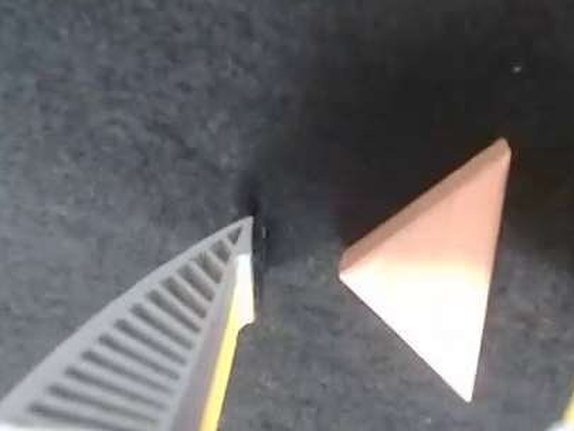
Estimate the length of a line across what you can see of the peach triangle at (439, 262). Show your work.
Actual span ≈ 2.5 cm
Opposite edges: (348, 248), (492, 271)
Apparent span = √((492 − 348)² + (271 − 248)²) = 146 px
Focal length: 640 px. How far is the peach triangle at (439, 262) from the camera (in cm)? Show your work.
Depth = focal length × actual span ÷ apparent span = 640 × 2.5 ÷ 146 = 11.0 cm
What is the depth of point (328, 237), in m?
0.114
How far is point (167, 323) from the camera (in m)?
0.097
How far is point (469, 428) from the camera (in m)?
0.127
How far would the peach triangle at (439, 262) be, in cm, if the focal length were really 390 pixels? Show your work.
Depth = focal length × actual span ÷ apparent span = 390 × 2.5 ÷ 146 = 6.7 cm
